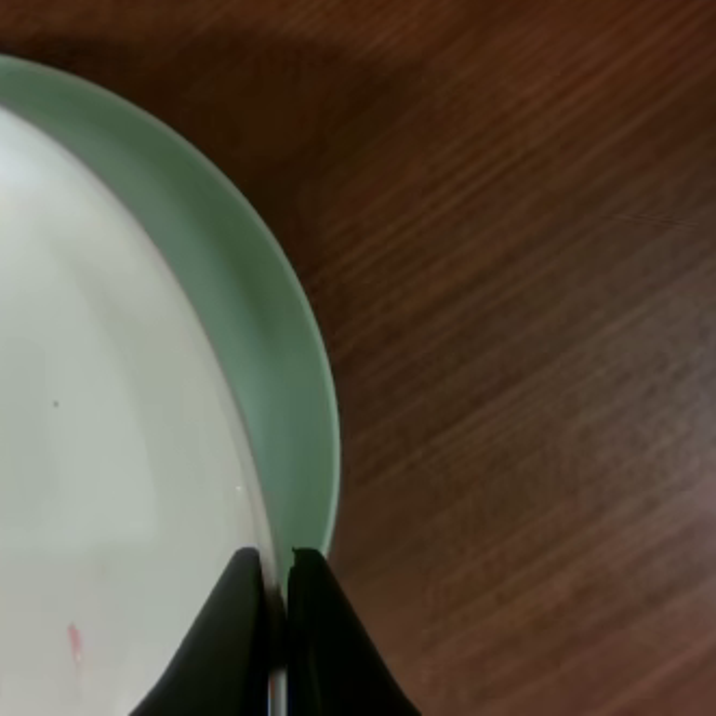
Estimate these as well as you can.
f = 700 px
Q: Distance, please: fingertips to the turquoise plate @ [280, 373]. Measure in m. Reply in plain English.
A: Roughly 0.085 meters.
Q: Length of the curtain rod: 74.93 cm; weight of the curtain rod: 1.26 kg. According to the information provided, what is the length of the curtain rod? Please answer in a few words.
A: 74.93 cm
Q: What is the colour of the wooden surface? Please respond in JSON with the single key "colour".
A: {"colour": "brown"}
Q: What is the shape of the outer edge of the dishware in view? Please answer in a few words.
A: Curved and rounded
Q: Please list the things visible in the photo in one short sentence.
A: A white dish, a green dish, a brown wooden surface and the dark jaws of a gripper are visible.
